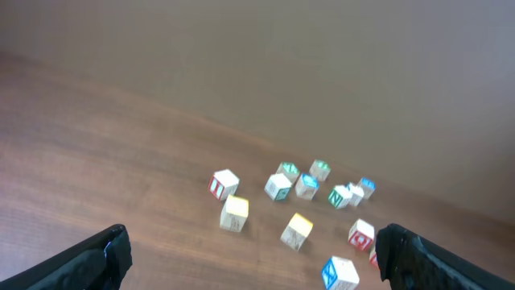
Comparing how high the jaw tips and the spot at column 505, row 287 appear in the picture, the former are higher.
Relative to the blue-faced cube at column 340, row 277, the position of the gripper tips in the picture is higher.
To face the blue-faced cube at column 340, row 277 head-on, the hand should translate 10.0 centimetres to the right and 20.8 centimetres down.
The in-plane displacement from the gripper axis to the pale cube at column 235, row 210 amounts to 3.0 centimetres to the left and 15.6 centimetres down.
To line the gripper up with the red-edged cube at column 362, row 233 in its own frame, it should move 16.4 centimetres to the right and 23.2 centimetres down.
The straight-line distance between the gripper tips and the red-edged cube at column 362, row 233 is 37.1 centimetres.
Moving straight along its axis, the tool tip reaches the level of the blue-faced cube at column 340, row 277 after 14.1 centimetres.
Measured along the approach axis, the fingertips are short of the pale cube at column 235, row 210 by 20.1 centimetres.
